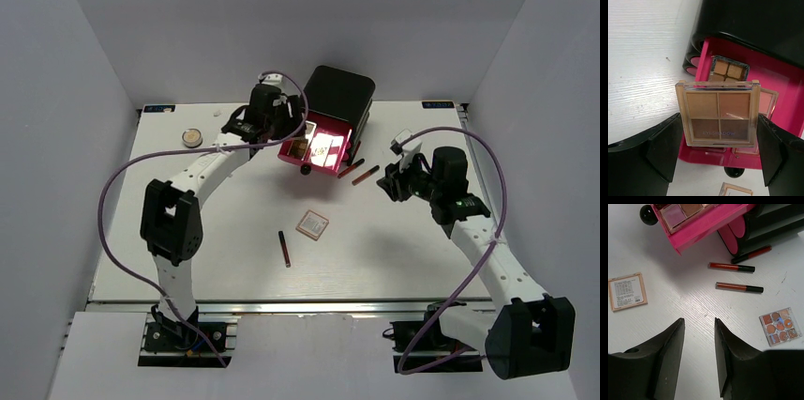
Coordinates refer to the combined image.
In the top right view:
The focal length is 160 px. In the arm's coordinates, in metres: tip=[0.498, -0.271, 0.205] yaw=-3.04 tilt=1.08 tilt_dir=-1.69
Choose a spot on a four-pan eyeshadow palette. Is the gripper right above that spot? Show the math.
Four-pan eyeshadow palette: at (718, 118)
Spot straight below the gripper: (719, 117)
Gap right in the image ≈ -0.007 m
Gap up in the image ≈ -0.001 m
Image right, in the arm's axes = (cos(yaw), sin(yaw)) = (cos(-3.04), sin(-3.04)) = (-0.995, -0.101)
Image up, in the arm's axes = (-sin(yaw), cos(yaw)) = (0.101, -0.995)
Move = gap right × image right + gap up × image up = -0.007 × (-0.995, -0.101) + (-0.001) × (0.101, -0.995) = (0.007, 0.002) m
Target = tip + move = (0.498, -0.271) + (0.007, 0.002) = (0.505, -0.269) m
Length of the move = √(0.007² + 0.002²) = 0.007 m
Lined up (within 0.02 m)? 0.007 < 0.02, so yes
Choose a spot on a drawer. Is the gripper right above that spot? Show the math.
Drawer: at (789, 94)
Spot straight below the gripper: (719, 117)
Gap right in the image ≈ 0.133 m
Gap up in the image ≈ 0.039 m
Image right, in the arm's axes = (cos(yaw), sin(yaw)) = (cos(-3.04), sin(-3.04)) = (-0.995, -0.101)
Image up, in the arm's axes = (-sin(yaw), cos(yaw)) = (0.101, -0.995)
Move = gap right × image right + gap up × image up = 0.133 × (-0.995, -0.101) + 0.039 × (0.101, -0.995) = (-0.128, -0.052) m
Target = tip + move = (0.498, -0.271) + (-0.128, -0.052) = (0.370, -0.323) m
Length of the move = √((-0.128)² + (-0.052)²) = 0.138 m
Lined up (within 0.02 m)? 0.138 ≥ 0.02, so no
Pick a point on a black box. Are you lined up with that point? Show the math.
Black box: at (769, 33)
Spot straight below the gripper: (719, 117)
Gap right in the image ≈ 0.056 m
Gap up in the image ≈ 0.093 m
Image right, in the arm's axes = (cos(yaw), sin(yaw)) = (cos(-3.04), sin(-3.04)) = (-0.995, -0.101)
Image up, in the arm's axes = (-sin(yaw), cos(yaw)) = (0.101, -0.995)
Move = gap right × image right + gap up × image up = 0.056 × (-0.995, -0.101) + 0.093 × (0.101, -0.995) = (-0.046, -0.098) m
Target = tip + move = (0.498, -0.271) + (-0.046, -0.098) = (0.452, -0.369) m
Length of the move = √((-0.046)² + (-0.098)²) = 0.108 m
Lined up (within 0.02 m)? 0.108 ≥ 0.02, so no
